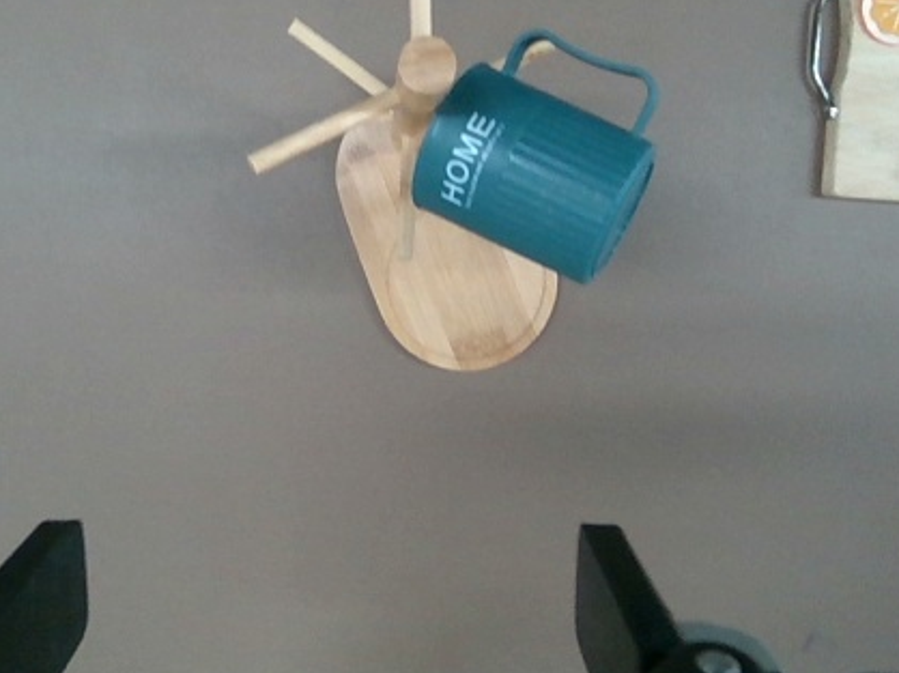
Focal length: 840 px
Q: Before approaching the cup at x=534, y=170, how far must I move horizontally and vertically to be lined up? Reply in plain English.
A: 7.9 centimetres to the right and 8.3 centimetres up in the gripper frame.
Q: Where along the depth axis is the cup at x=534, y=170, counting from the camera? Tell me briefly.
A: I'd say 38.2 centimetres.
